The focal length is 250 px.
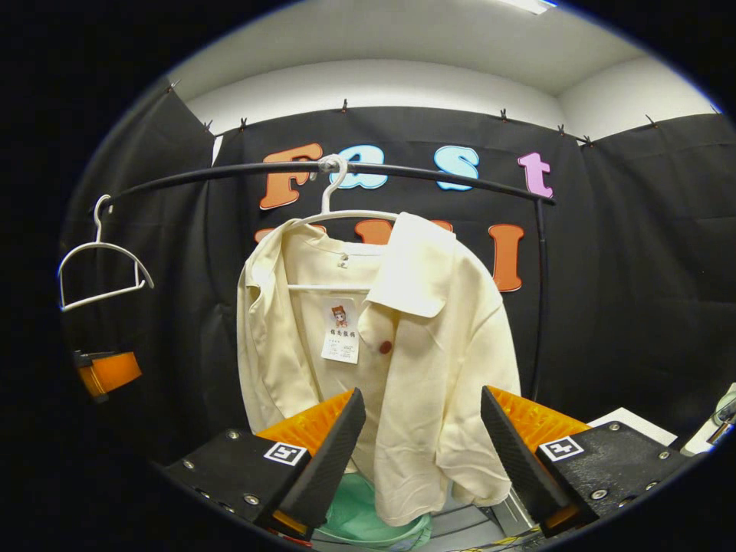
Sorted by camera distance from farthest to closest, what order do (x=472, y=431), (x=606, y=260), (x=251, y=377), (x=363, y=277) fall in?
(x=606, y=260) > (x=251, y=377) > (x=363, y=277) > (x=472, y=431)

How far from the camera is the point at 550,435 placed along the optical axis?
0.057 m

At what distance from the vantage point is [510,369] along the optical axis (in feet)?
0.651

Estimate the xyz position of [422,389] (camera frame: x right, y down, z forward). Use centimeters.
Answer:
(5.0, 13.2, 21.8)

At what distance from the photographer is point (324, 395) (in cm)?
33.8

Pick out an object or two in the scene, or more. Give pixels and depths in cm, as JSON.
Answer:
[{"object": "black rail", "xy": [415, 173], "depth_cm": 33.8}, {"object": "cream shirt", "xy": [385, 360], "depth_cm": 24.1}]

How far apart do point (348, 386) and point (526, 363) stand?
1.040 m

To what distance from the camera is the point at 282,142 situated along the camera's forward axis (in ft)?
3.353

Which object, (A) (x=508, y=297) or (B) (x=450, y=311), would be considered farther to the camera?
(A) (x=508, y=297)

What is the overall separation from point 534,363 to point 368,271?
17.19 inches

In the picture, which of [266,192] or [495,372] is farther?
[266,192]

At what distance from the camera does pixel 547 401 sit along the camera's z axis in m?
0.910

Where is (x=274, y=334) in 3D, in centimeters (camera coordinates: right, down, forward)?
(-13.1, 8.8, 30.8)

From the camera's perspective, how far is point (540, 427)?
6.6 centimetres

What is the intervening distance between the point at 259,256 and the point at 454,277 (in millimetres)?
247

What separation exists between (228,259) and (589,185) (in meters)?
1.970

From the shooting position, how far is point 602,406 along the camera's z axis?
2.616 feet

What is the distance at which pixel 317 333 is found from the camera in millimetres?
326
